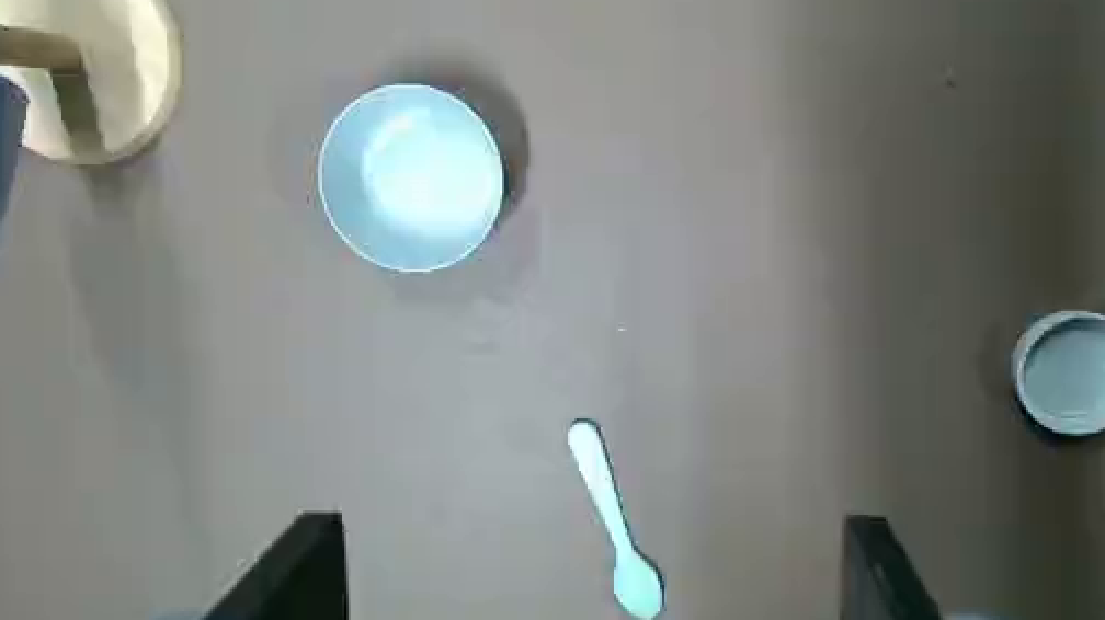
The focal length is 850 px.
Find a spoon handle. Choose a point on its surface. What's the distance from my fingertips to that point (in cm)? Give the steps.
Where the fingertips would meet: pixel (599, 531), depth: about 15.6 cm
Spoon handle: pixel (584, 439), depth: about 60.7 cm
Forward = object depth - fingertip depth = 60.7 - 15.6 = 45.1 cm
Right of the fingertips: about -3.4 cm
Down from the fingertips: about 8.1 cm
Total distance = sqrt(forward^2 + right^2 + down^2) = sqrt(45.1^2 + (-3.4)^2 + 8.1^2) = 45.9 cm
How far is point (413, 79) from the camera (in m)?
0.579
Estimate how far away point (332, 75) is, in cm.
58.1
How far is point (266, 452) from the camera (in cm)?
62.2
